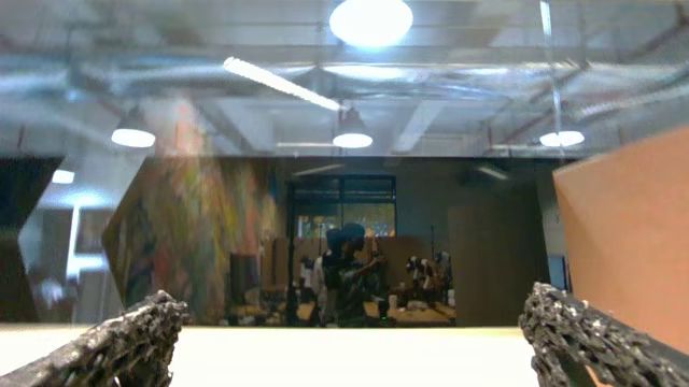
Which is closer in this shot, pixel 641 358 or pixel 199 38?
pixel 641 358

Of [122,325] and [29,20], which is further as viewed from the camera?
[29,20]

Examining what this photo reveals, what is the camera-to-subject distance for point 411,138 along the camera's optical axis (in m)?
2.03

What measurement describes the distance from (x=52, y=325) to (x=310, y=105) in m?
1.56

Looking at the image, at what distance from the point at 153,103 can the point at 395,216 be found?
5.698 ft

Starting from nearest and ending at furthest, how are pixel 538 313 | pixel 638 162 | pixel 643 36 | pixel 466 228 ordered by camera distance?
pixel 538 313 → pixel 638 162 → pixel 466 228 → pixel 643 36

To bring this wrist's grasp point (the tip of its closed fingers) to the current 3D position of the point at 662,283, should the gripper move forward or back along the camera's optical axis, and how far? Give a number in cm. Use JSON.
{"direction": "forward", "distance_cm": 47.9}

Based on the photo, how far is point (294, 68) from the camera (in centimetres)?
200.6

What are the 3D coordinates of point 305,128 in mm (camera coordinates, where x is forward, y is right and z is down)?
(2041, -209, -372)

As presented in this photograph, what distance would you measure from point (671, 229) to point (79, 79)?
2618mm

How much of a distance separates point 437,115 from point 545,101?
613 millimetres

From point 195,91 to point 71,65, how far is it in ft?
2.38

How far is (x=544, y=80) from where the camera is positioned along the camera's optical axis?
1951 mm

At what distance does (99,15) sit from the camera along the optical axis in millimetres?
1958

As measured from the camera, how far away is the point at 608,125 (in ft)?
6.24

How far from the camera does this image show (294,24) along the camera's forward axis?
6.363 feet

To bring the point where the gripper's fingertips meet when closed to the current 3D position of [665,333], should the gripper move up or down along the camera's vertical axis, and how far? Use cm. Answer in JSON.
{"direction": "down", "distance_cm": 20.0}

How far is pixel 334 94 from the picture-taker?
6.652ft

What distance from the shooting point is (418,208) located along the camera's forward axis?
3.157 feet

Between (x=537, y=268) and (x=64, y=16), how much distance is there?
2.64m

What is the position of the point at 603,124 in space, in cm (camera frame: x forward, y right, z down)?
(190.3, 144.4, -37.4)

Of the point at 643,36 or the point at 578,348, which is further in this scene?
the point at 643,36

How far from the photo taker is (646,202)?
0.59 metres

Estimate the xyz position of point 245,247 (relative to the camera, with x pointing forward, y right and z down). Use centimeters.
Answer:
(92.3, -25.1, 14.7)

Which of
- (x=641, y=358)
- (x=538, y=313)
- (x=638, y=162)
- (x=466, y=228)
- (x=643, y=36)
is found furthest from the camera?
(x=643, y=36)

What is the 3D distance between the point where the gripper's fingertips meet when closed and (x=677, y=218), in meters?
0.69

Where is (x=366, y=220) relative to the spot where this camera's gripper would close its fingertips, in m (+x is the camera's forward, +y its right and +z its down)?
(0.862, 0.070, 0.044)
